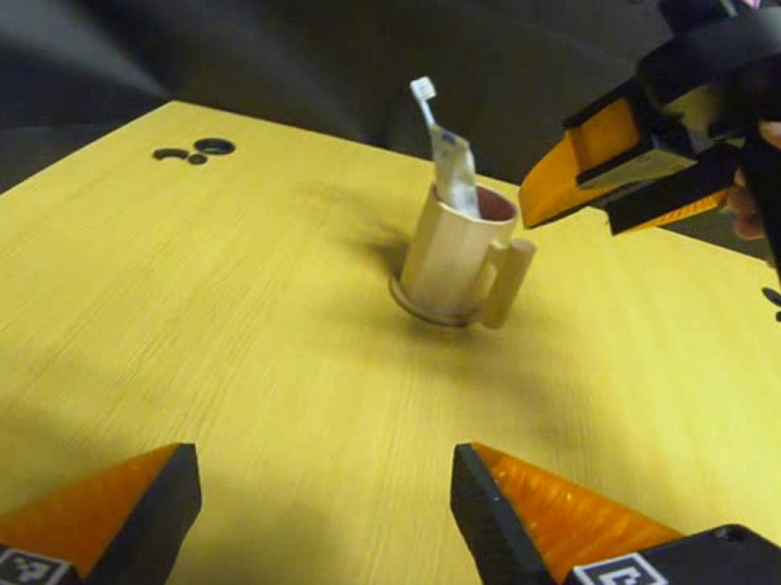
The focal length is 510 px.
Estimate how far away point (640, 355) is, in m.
0.41
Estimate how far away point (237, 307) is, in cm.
38.7
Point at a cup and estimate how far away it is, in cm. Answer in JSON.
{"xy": [458, 278], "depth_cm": 39.8}
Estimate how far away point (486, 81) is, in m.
0.61
